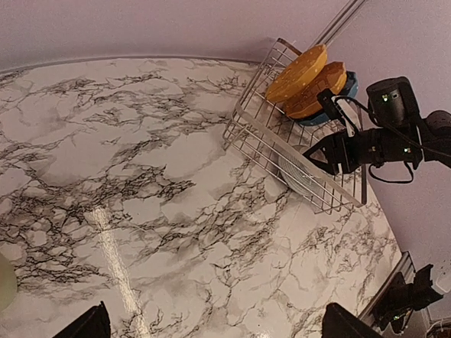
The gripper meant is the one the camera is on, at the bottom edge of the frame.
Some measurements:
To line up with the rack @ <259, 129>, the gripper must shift right.
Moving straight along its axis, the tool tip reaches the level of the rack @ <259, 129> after 0.329 m.
